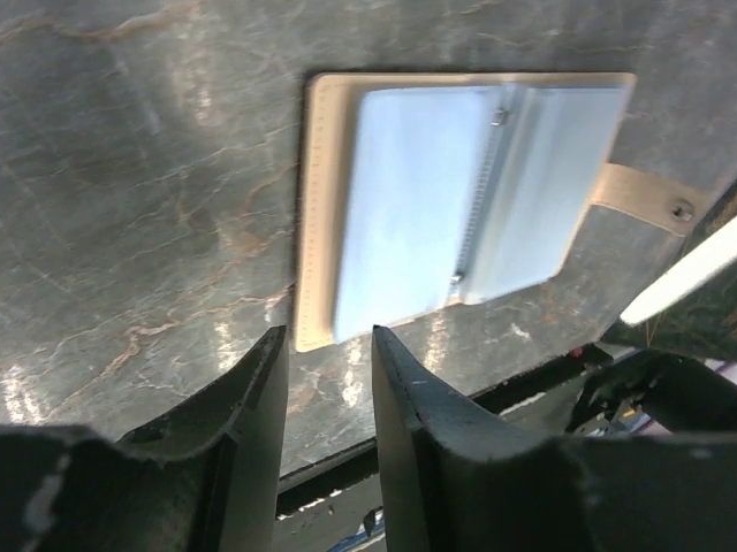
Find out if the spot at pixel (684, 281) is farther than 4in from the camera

Yes.

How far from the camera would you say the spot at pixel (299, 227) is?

17.2cm, roughly.

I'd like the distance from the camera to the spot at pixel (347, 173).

Looks like 16.9cm.

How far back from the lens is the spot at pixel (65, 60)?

That's 11.0cm.

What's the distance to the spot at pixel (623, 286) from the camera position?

34.0cm.

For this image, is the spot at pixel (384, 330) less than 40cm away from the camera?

Yes.

